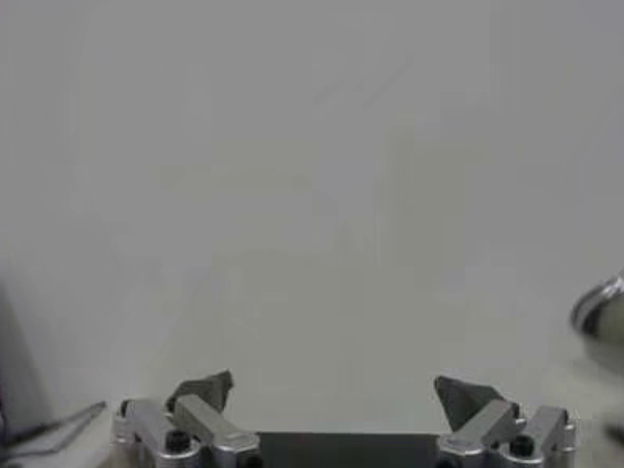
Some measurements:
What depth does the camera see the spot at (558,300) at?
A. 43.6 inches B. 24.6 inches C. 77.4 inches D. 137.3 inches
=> B.
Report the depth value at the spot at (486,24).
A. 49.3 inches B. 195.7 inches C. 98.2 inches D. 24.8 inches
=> D.
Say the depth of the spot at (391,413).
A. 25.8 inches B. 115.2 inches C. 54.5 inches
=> A.
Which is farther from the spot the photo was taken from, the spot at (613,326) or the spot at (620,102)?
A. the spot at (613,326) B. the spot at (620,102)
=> B.
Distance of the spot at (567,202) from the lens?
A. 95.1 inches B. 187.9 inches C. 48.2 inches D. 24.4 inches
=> D.
